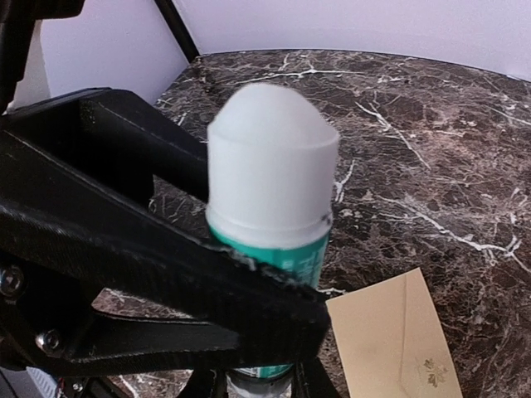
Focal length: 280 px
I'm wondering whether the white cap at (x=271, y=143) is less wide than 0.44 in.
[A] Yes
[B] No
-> B
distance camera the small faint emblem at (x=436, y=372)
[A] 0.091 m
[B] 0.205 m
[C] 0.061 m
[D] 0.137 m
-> B
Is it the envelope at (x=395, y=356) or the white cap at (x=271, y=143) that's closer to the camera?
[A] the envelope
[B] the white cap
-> B
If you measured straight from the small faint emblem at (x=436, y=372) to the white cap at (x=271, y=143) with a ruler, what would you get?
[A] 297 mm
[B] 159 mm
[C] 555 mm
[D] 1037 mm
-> A
